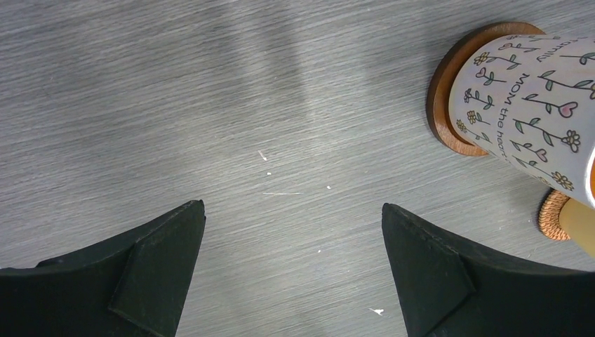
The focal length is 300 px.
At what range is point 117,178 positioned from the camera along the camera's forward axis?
0.242 metres

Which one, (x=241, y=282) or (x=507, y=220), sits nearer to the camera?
(x=241, y=282)

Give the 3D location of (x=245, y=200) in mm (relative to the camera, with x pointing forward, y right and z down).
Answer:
(268, -45, 26)

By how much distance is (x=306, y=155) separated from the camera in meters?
0.259

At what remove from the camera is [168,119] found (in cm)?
22.8

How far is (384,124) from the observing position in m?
0.257

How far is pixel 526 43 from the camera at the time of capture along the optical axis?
0.195m

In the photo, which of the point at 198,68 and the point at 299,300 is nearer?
the point at 198,68

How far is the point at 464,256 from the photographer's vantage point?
0.080 meters

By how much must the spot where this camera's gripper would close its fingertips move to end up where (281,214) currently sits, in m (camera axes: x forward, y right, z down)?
(0.131, -0.012, 0.023)

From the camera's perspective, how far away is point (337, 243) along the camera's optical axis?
12.05 inches

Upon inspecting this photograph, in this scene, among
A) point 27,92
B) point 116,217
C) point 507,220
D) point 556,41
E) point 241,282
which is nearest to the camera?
point 556,41

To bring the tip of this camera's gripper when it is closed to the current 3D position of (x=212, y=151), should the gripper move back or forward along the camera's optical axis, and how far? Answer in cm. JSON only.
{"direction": "forward", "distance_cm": 9.5}

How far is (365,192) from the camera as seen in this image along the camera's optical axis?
284 mm

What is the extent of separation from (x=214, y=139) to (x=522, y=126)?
0.679ft

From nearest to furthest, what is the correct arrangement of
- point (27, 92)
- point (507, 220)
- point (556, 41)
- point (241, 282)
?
point (556, 41)
point (27, 92)
point (241, 282)
point (507, 220)

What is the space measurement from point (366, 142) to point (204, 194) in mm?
146

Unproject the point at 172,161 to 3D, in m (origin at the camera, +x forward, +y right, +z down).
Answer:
(0.243, -0.100, -0.007)

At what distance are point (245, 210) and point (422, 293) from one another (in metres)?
0.193

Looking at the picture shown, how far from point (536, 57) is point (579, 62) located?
0.026m

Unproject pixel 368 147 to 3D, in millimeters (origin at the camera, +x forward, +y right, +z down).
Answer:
(264, 62, -20)

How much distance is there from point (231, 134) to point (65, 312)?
0.189 meters

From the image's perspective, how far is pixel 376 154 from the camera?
268mm

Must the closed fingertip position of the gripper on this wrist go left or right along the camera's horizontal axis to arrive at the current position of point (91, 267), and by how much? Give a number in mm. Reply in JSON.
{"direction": "left", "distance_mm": 45}

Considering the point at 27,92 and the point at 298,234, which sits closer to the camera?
the point at 27,92

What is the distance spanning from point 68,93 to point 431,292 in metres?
0.250

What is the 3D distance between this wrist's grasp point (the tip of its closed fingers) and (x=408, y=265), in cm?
6.0
